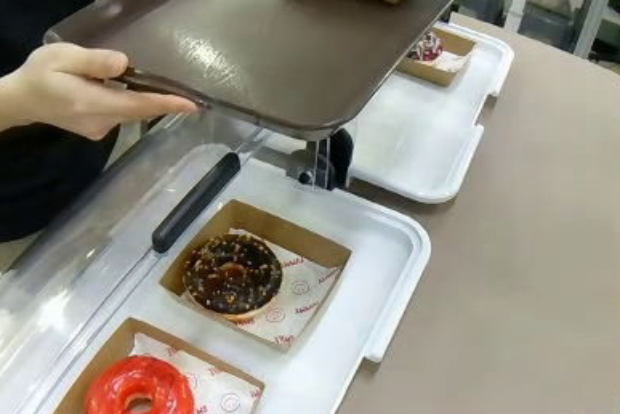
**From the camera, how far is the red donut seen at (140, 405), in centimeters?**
Roughly 44.7 cm.

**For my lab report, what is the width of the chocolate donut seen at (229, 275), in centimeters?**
Roughly 9.2 cm.

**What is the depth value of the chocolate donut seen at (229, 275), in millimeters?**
Roughly 533 mm.

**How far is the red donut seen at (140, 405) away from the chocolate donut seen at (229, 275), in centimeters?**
Roughly 14.9 cm.

